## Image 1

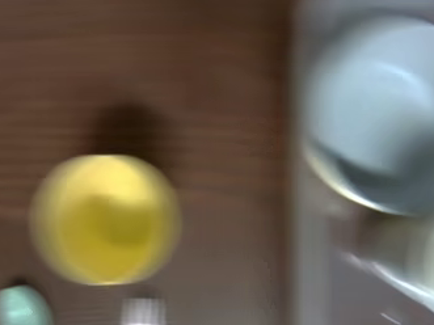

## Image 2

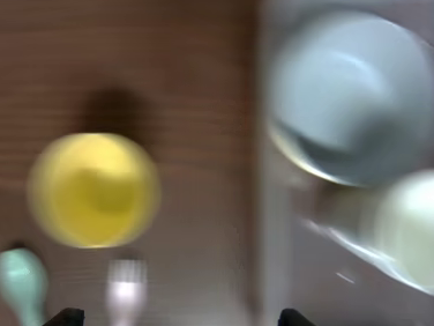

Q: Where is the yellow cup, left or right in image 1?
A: left
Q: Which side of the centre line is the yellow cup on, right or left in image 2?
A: left
